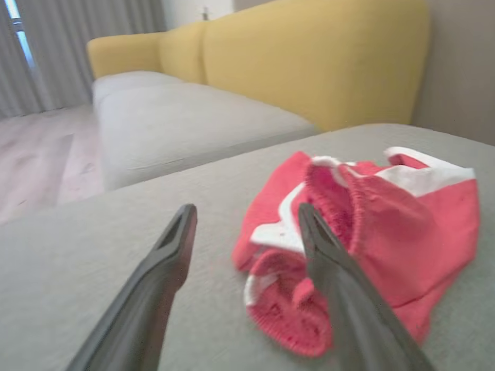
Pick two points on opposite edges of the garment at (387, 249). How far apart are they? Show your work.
Physical size ≈ 19.2 cm
Opposite edges: (232, 258), (475, 245)
Apparent size = √((475 - 232)² + (258 - 245)²) = 243 px
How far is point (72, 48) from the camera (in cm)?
283.8
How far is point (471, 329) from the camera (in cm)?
16.7
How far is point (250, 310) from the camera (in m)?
0.162
